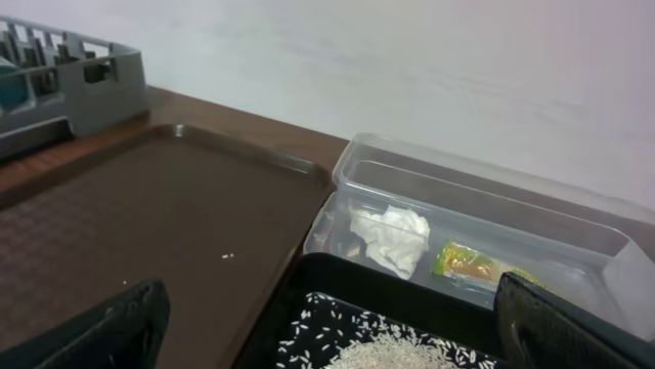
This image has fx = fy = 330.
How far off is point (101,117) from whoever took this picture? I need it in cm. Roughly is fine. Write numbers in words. Fifty-one centimetres.
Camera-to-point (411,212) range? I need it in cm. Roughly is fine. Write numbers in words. Thirty-eight centimetres.
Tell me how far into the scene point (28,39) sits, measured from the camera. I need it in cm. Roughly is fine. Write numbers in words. Sixty-two centimetres.
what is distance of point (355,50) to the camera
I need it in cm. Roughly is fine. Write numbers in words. Fifty-six centimetres.
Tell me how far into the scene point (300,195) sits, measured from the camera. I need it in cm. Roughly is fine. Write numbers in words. Forty-four centimetres.
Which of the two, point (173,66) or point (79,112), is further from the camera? Point (173,66).
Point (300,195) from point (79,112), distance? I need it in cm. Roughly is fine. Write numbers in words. Thirty-four centimetres.
